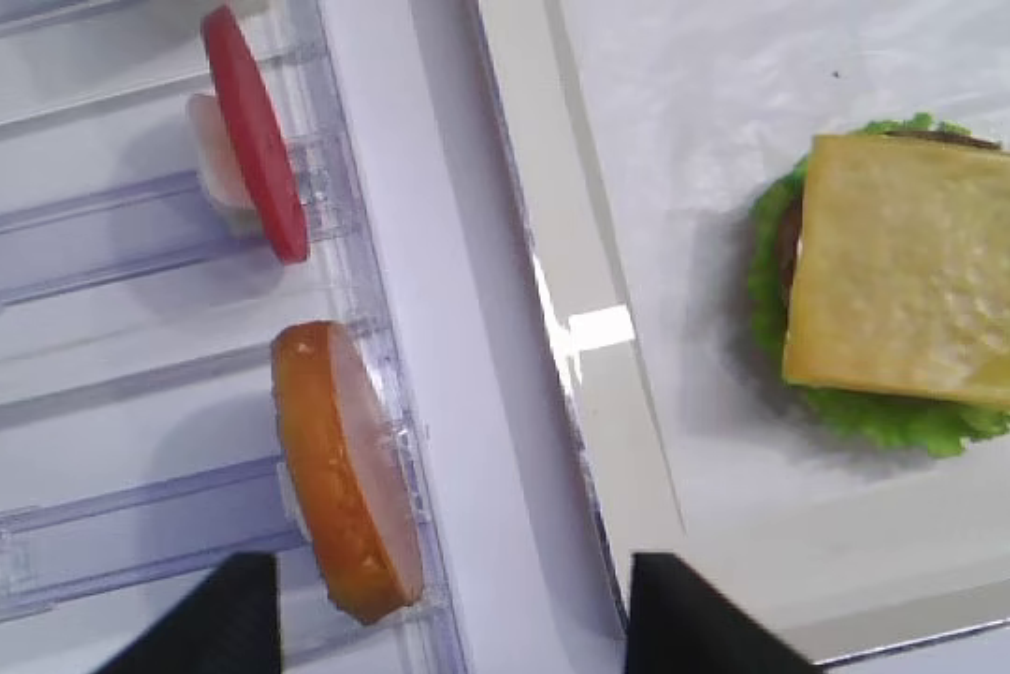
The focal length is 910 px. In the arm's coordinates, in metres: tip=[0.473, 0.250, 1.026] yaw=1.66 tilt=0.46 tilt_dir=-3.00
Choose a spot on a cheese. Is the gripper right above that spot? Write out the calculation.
Cheese: at (921, 281)
Where the gripper would land: (462, 532)
Gap right in the picture ≈ 0.144 m
Gap up in the picture ≈ 0.081 m
Picture right, in the arm's axes = (cos(yaw), sin(yaw)) = (cos(1.66), sin(1.66)) = (-0.089, 0.996)
Picture up, in the arm's axes = (-sin(yaw), cos(yaw)) = (-0.996, -0.089)
Move = gap right × picture right + gap up × picture up = 0.144 × (-0.089, 0.996) + 0.081 × (-0.996, -0.089) = (-0.093, 0.136) m
New position = tip + move = (0.473, 0.250) + (-0.093, 0.136) = (0.380, 0.386) m
Distance to move = √((-0.093)² + 0.136²) = 0.165 m
Lined up (within 0.02 m)? 0.165 ≥ 0.02, so no
